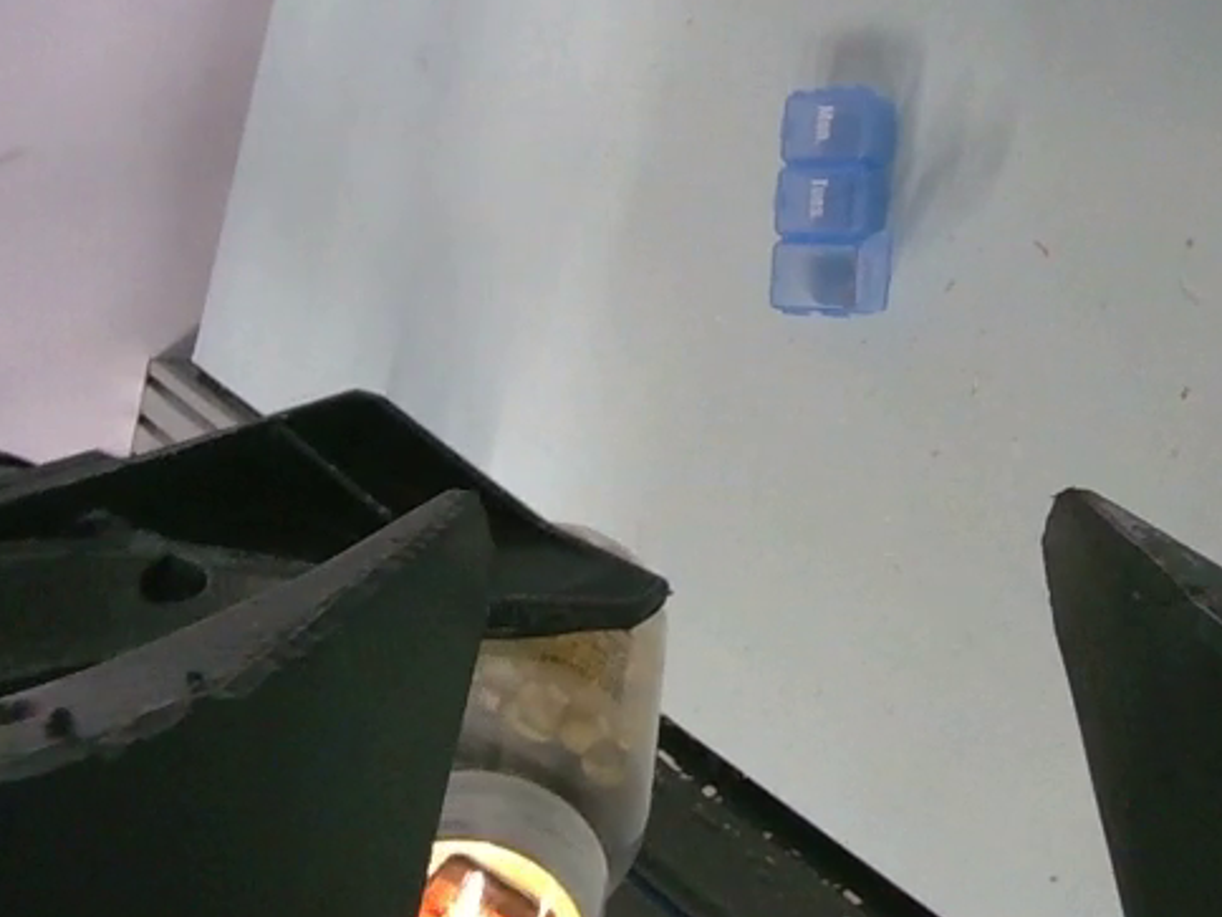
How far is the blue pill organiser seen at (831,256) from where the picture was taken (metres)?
0.414m.
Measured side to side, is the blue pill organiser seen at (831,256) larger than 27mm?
Yes.
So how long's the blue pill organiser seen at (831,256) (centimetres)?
8.6cm.
